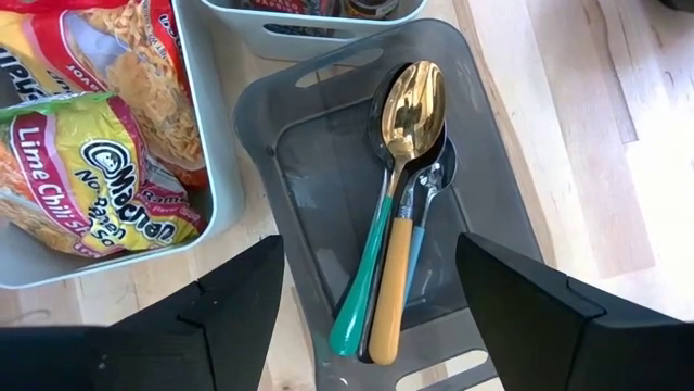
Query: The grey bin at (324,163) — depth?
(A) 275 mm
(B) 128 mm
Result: A
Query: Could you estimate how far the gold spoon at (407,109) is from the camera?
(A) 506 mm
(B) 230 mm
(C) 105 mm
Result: B
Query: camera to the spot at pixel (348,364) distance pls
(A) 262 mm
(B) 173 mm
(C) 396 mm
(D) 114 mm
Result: A
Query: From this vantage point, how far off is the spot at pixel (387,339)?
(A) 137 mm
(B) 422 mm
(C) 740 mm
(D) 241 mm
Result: D
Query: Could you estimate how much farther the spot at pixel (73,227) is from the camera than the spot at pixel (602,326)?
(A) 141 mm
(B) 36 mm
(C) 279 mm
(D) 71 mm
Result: A
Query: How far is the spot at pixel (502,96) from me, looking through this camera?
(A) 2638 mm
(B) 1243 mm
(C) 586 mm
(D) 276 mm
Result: D
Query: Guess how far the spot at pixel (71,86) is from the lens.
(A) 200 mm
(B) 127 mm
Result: A
